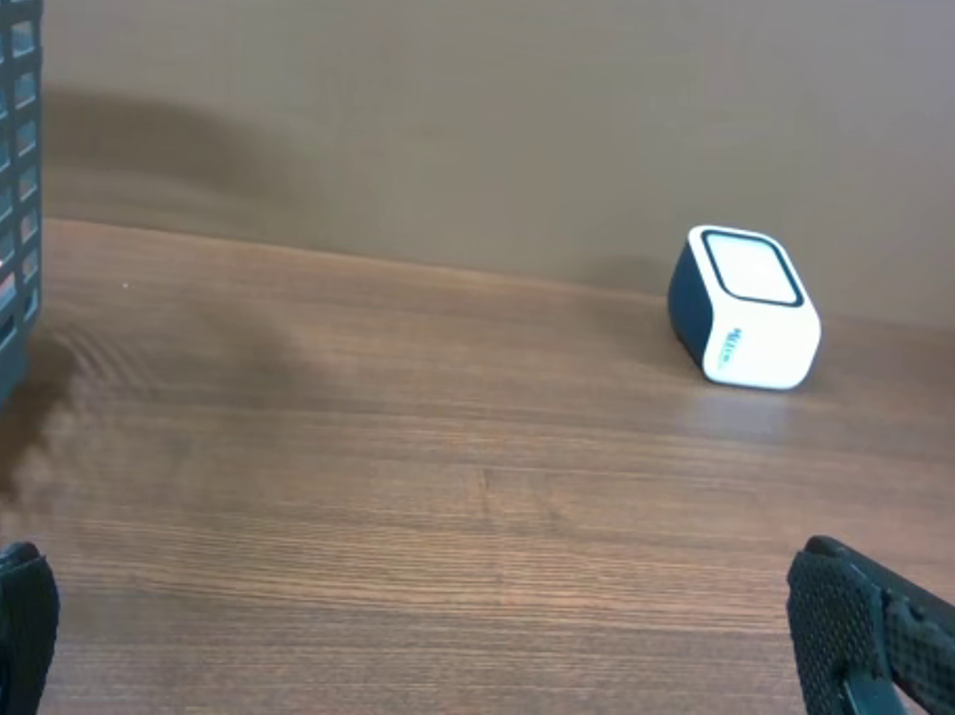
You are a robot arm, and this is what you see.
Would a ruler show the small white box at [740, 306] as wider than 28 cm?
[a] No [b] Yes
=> a
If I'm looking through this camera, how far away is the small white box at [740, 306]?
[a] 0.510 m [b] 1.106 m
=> a
